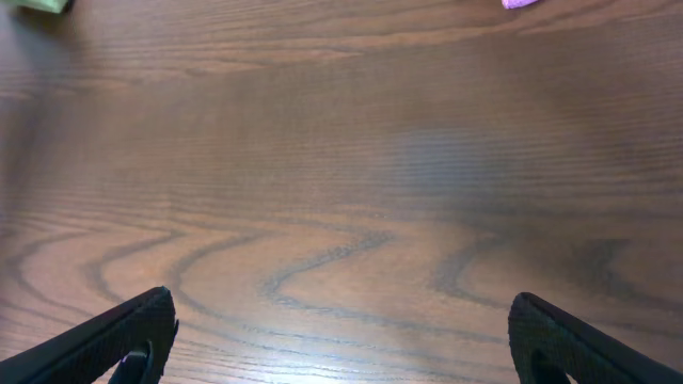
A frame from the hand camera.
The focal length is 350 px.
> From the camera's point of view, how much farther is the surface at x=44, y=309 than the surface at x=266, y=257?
4.4 cm
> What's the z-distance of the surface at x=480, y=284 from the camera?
24.4 cm
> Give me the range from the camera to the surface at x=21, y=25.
52.5 cm
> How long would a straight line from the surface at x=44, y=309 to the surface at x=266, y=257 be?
24.1 cm
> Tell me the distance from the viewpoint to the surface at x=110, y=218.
35.4 cm
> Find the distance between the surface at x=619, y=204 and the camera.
23.8 cm
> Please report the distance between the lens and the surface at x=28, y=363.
5.7 cm
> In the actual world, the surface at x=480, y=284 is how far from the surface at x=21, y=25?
72.2 cm
